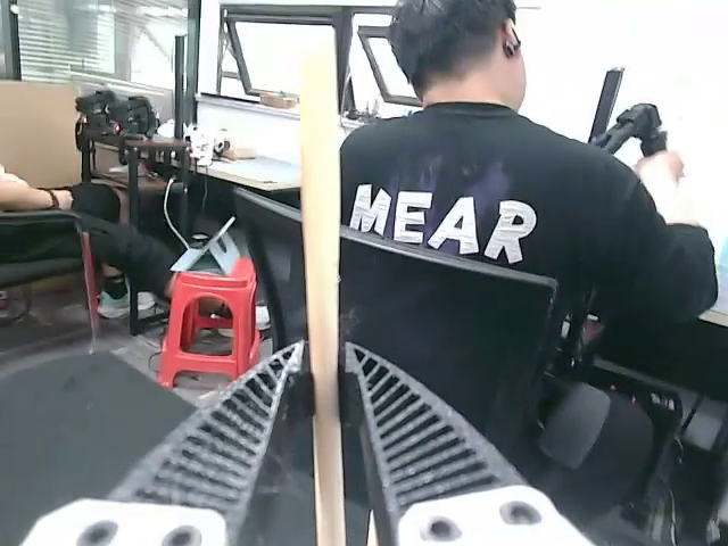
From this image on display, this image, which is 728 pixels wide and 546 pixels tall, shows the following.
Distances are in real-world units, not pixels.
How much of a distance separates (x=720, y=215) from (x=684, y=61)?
0.52 meters

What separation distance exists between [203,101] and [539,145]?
2402 millimetres

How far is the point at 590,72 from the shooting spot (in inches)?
72.57

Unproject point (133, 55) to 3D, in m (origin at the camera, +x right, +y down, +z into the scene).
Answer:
(-1.192, -1.117, 2.763)

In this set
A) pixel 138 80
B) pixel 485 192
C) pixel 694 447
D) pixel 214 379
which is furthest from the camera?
pixel 138 80

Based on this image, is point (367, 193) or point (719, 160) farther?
point (719, 160)

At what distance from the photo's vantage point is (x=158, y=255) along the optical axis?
205.0 cm

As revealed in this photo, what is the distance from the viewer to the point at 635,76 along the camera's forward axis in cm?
177.6

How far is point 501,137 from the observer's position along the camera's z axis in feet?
2.23

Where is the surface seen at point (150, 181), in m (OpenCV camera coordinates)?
(-0.883, -0.356, 2.214)

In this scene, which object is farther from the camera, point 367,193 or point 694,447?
point 694,447

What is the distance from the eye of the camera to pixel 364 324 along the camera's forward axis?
64.8 centimetres

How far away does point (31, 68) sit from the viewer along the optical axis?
246.9 centimetres

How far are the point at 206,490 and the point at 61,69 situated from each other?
3.04 m

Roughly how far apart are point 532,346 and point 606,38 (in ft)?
5.38

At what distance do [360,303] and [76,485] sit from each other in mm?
341

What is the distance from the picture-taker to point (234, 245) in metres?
2.08

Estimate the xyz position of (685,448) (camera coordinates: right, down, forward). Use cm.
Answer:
(94.4, 53.0, 148.9)

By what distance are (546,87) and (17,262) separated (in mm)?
1944

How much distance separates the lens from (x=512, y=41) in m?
0.71

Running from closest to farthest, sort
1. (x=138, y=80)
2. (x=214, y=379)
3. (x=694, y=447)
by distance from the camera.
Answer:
(x=694, y=447) → (x=214, y=379) → (x=138, y=80)

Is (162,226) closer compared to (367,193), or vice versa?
(367,193)

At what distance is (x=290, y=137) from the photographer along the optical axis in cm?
251.1
